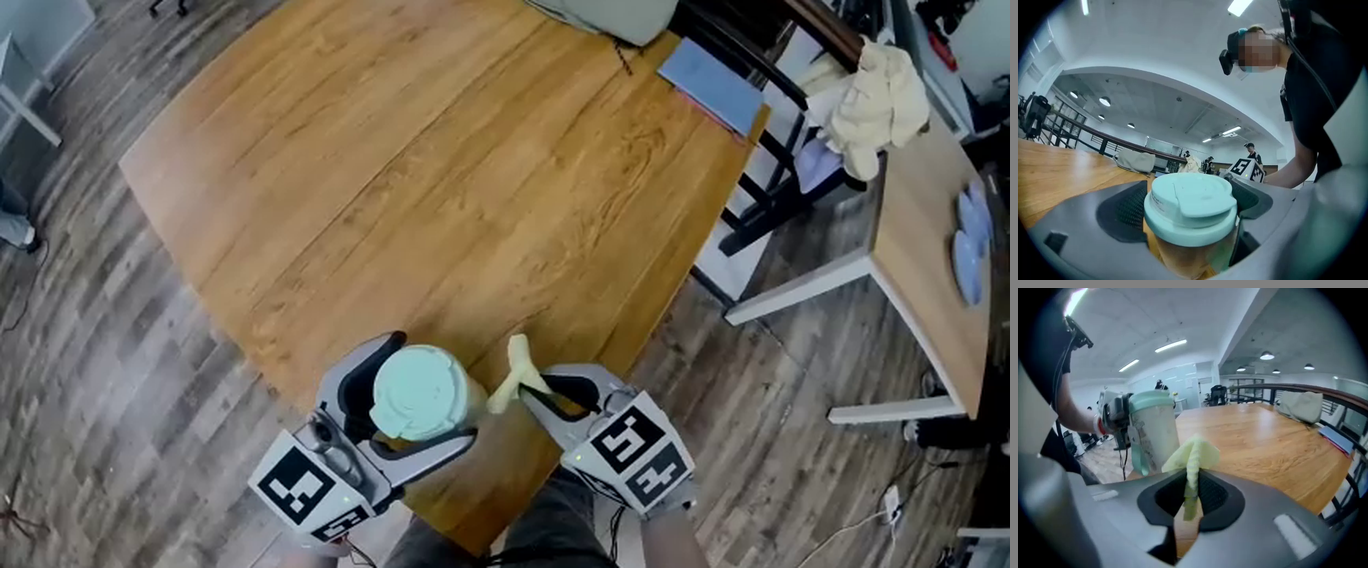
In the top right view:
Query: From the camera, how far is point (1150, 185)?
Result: 46.5 cm
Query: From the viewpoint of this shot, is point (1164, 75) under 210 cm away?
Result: yes
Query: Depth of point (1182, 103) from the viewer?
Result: 339.3 cm
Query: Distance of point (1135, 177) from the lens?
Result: 48.8 cm
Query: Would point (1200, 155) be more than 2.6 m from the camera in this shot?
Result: yes
